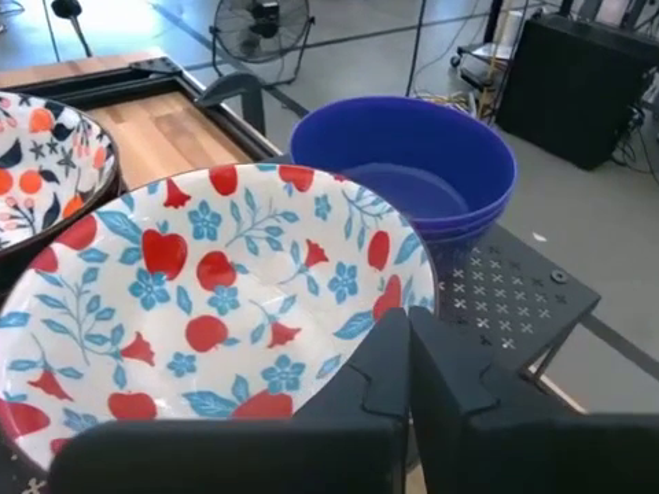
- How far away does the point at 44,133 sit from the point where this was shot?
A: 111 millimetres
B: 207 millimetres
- B
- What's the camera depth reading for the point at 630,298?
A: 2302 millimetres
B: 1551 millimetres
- B
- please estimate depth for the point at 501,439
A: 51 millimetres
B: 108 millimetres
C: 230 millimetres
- A
